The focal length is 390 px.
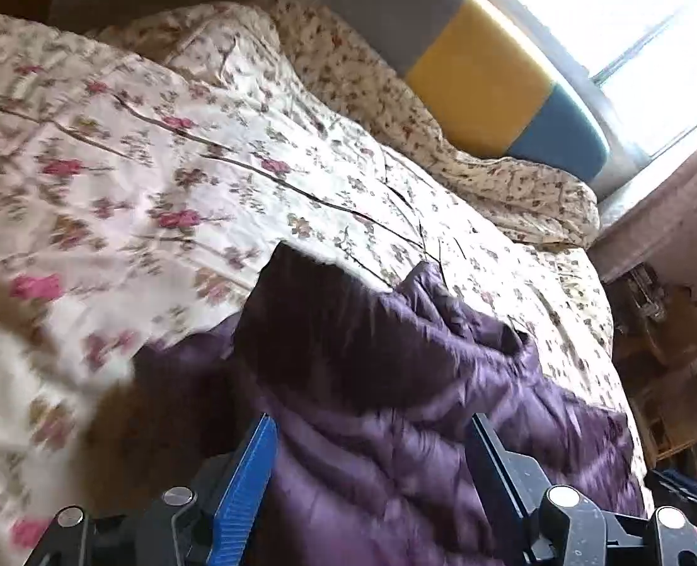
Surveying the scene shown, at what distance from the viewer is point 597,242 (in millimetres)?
1398

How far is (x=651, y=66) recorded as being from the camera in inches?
40.42

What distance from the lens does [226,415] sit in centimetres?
16.0

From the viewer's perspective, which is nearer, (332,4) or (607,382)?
(607,382)

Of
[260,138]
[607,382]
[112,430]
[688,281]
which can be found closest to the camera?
[112,430]

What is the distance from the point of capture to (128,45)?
49.0cm

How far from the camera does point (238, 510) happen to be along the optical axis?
75 millimetres

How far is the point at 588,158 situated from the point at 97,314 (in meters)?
1.384

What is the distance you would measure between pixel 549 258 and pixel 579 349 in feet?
2.019

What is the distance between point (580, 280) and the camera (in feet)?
3.399

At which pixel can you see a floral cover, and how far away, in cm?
[55,187], 19.4 cm

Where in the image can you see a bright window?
(654, 11)

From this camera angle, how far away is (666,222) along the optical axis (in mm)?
1182

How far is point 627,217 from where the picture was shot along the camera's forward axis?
1.256 meters

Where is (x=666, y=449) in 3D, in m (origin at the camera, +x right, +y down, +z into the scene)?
(1.545, 0.763, 1.286)

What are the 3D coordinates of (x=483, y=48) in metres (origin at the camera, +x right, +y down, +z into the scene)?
(0.340, -0.635, 0.853)

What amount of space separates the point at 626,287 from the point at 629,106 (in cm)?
84.7

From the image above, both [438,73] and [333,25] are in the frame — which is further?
[438,73]

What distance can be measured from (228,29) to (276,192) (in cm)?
42.9
